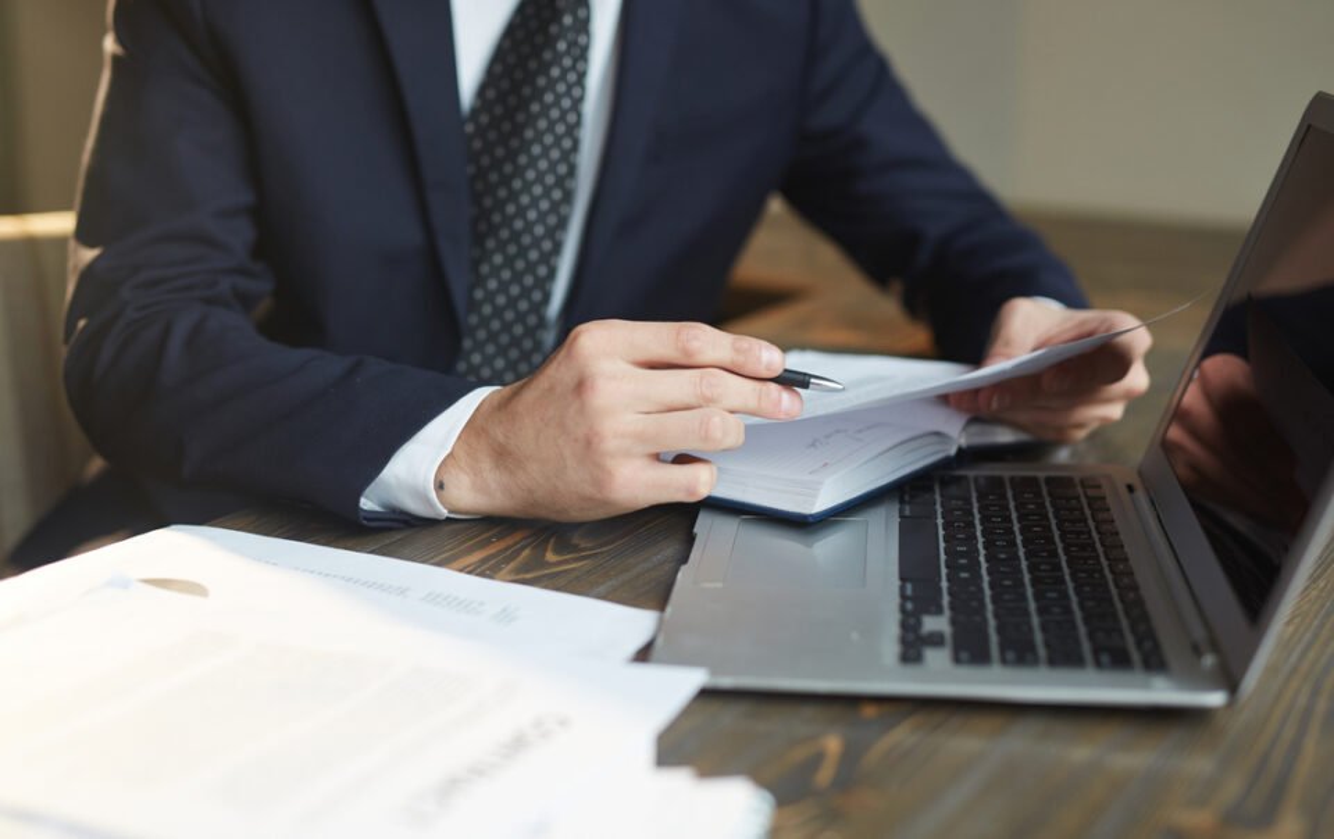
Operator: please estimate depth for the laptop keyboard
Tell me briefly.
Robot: Close to 0.855 m.
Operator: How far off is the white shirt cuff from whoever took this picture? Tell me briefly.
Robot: Roughly 0.931 m from the viewpoint.
